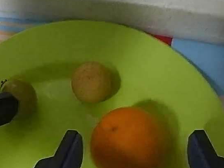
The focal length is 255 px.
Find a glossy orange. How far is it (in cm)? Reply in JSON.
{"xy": [129, 143], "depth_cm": 11.9}
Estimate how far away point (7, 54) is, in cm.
17.8
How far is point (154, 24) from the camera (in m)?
0.176
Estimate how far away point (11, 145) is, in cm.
15.4
